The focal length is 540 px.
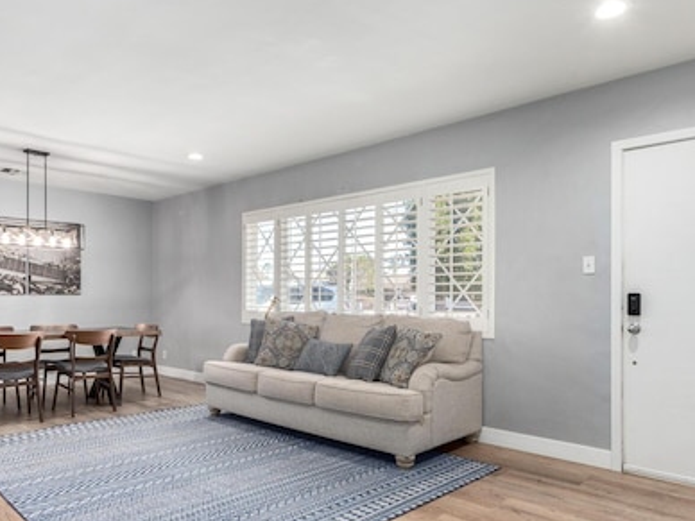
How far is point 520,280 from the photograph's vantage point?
4.12 m

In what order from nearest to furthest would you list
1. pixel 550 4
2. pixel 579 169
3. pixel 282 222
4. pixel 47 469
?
1. pixel 550 4
2. pixel 47 469
3. pixel 579 169
4. pixel 282 222

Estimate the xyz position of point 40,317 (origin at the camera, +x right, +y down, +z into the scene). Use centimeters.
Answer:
(-389, 73, 657)

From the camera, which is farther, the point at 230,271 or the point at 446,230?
the point at 230,271

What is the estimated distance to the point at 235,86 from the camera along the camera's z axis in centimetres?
373

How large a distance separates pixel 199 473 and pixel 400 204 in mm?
2779

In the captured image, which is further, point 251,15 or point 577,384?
point 577,384

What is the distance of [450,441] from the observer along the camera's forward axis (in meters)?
3.94

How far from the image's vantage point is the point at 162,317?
7.58 meters

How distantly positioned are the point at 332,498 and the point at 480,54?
269 cm

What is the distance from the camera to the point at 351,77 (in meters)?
3.62

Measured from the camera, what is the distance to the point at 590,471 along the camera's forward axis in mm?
3589

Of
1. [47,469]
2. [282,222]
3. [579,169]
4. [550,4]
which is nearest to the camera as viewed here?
[550,4]

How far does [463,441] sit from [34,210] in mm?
5768

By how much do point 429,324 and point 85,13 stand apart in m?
3.08

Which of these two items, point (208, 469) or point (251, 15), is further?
point (208, 469)

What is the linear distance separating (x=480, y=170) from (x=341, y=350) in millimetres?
1793

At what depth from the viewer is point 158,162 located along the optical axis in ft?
18.7

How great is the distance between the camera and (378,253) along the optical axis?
4.99 metres

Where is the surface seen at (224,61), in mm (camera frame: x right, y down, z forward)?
(-752, -1200, 3325)

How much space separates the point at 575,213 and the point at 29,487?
153 inches

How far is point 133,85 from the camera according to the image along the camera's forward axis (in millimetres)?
3640

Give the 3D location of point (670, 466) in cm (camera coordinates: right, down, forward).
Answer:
(198, 127, 343)
